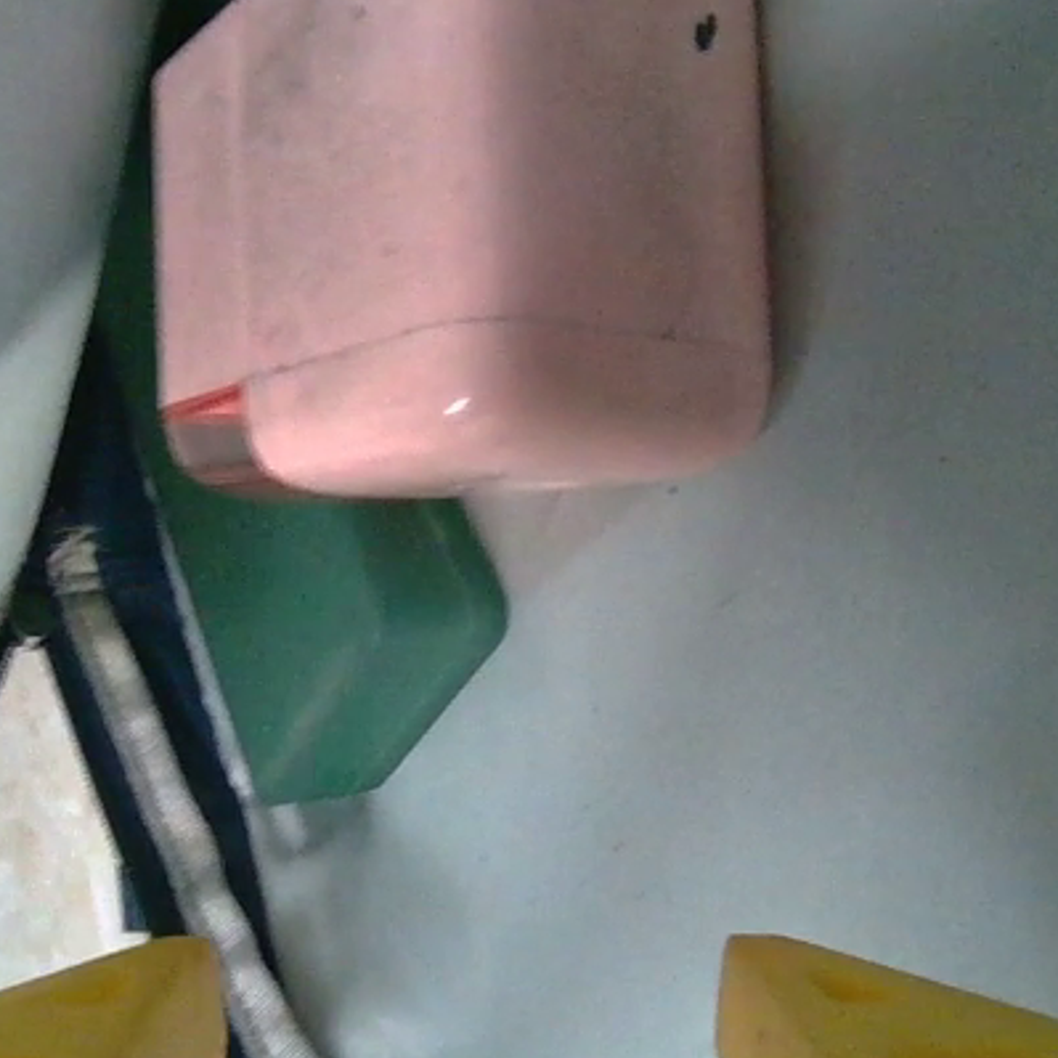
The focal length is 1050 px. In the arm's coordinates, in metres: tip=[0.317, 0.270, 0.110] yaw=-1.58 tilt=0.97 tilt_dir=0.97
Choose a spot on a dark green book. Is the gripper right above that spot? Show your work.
Dark green book: pixel (346, 637)
Going straight down, the gripper lands at: (827, 884)
Gap right in the picture ≈ -0.078 m
Gap up in the picture ≈ 0.031 m
Picture right, in the arm's axes = (cos(yaw), sin(yaw)) = (cos(-1.58), sin(-1.58)) = (-0.009, -1.000)
Picture up, in the arm's axes = (-sin(yaw), cos(yaw)) = (1.000, -0.009)
Move = gap right × picture right + gap up × picture up = -0.078 × (-0.009, -1.000) + 0.031 × (1.000, -0.009) = (0.032, 0.078) m
Target = tip + move = (0.317, 0.270) + (0.032, 0.078) = (0.349, 0.348) m
Distance to move = √(0.032² + 0.078²) = 0.084 m
Lined up (within 0.02 m)? 0.084 ≥ 0.02, so no
